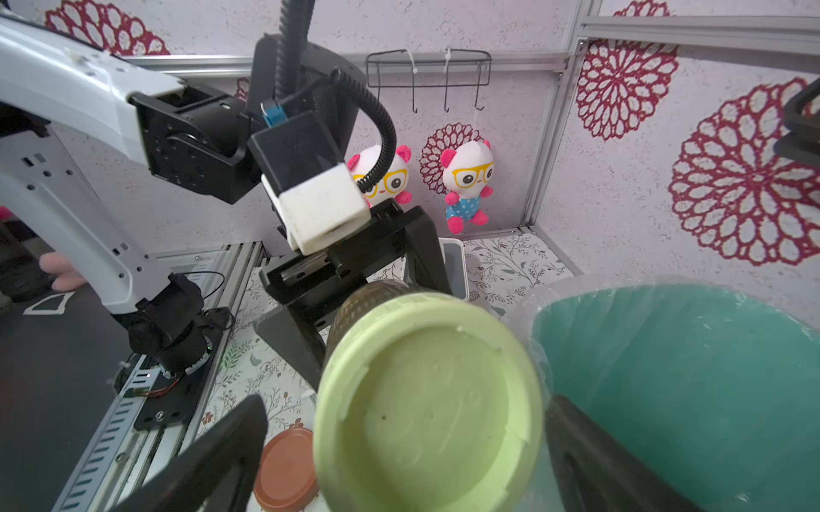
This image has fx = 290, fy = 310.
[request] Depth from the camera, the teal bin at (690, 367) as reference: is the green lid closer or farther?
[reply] closer
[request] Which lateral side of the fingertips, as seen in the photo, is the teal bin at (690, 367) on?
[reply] right
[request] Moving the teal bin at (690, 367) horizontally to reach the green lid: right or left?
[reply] left
